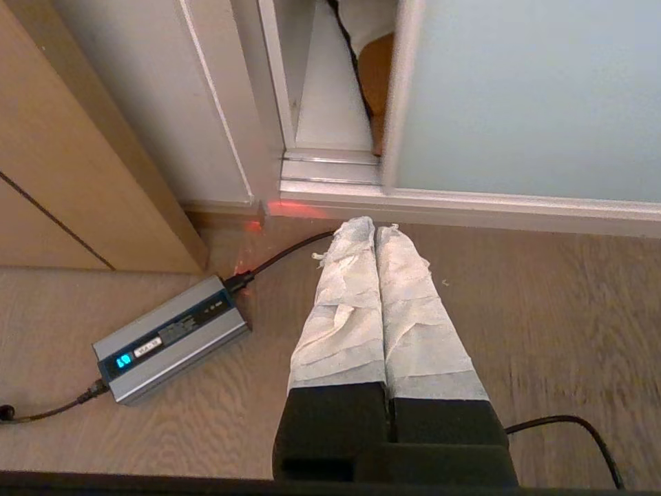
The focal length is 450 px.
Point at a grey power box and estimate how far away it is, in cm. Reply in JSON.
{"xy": [196, 322], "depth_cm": 67.2}
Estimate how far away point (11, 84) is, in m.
0.372
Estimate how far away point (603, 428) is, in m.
0.644
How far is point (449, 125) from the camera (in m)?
0.586
